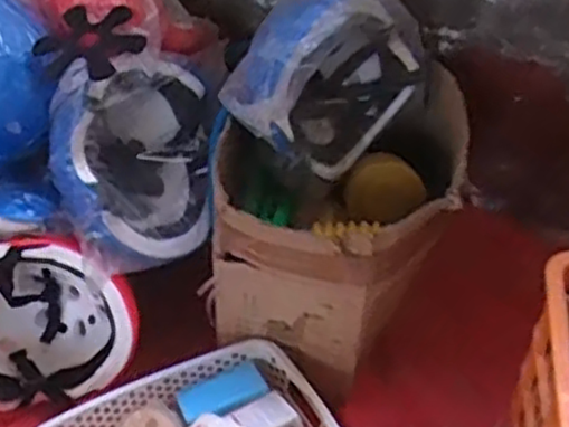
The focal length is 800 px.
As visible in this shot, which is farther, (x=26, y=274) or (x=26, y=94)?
(x=26, y=274)

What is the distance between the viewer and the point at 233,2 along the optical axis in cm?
112.1

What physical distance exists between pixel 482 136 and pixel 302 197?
1.118 feet

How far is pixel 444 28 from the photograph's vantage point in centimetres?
105.8

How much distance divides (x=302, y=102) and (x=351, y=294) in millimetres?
300

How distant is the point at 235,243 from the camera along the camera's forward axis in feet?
2.852

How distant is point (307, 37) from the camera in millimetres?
827

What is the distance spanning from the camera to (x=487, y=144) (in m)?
1.174

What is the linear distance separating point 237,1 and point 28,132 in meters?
0.370

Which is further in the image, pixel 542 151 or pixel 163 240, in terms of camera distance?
pixel 542 151

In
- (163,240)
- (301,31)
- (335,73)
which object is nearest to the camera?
(301,31)

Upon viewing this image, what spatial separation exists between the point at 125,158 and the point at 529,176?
61.0 cm

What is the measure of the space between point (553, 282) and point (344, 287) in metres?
0.216

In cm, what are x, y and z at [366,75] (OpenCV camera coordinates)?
(10.5, -17.7, 102.7)

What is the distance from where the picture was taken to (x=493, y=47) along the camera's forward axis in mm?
1055

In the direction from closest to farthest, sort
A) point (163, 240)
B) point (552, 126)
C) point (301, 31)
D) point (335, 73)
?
1. point (301, 31)
2. point (163, 240)
3. point (335, 73)
4. point (552, 126)

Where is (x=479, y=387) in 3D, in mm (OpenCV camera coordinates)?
(263, 235, 1085)

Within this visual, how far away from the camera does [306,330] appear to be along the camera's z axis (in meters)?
0.904

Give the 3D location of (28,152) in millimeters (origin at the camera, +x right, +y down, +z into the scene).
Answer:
(-303, -72, 935)

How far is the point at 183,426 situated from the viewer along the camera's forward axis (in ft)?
2.871

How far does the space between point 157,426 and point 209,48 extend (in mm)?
479

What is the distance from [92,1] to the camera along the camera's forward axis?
35.89 inches
